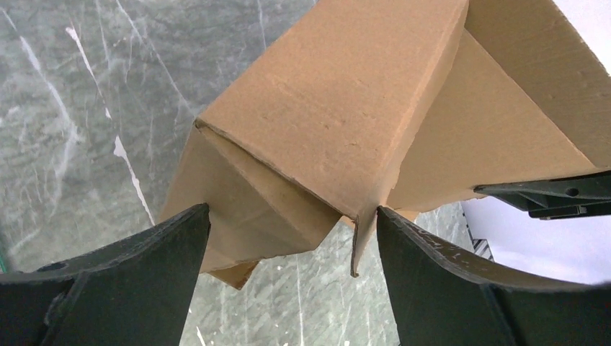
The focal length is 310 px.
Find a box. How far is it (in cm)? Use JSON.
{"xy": [414, 100], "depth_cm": 15.1}
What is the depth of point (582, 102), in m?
0.21
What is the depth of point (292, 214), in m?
0.13
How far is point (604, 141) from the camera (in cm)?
22.6
